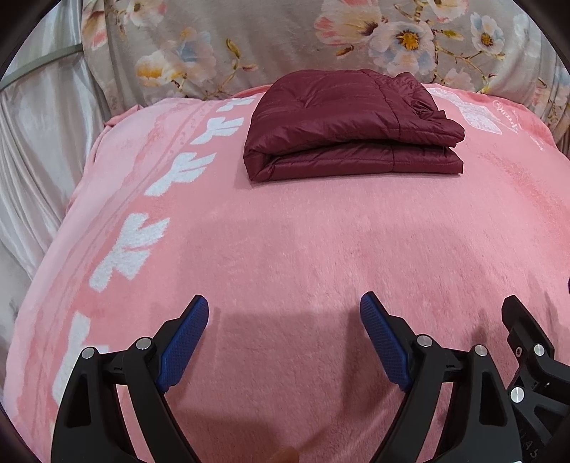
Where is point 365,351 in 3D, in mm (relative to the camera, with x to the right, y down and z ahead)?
(44, 62, 105)

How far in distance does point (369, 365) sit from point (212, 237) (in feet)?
0.513

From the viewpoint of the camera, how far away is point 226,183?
24.4cm

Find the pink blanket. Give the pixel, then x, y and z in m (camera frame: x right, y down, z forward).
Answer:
(285,242), at (0.000, 0.003, 0.168)

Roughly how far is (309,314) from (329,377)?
0.133 ft

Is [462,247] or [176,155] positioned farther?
[176,155]

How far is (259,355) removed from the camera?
114 mm

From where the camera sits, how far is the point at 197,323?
0.100 metres

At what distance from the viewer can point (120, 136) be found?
394 millimetres

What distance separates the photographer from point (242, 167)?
26.7 cm

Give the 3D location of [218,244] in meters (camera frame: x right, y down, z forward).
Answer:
(-0.056, 0.005, 0.178)

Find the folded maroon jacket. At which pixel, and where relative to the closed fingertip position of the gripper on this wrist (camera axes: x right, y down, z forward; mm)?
(351, 125), offset (60, -139, 46)

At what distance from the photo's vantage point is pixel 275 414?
90 mm

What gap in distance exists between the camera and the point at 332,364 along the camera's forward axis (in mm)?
104

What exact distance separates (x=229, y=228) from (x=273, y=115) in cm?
13.5

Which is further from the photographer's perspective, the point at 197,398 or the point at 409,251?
the point at 409,251

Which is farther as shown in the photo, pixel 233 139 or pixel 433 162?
pixel 233 139

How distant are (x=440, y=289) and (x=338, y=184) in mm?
133

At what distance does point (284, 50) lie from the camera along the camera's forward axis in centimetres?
41.5
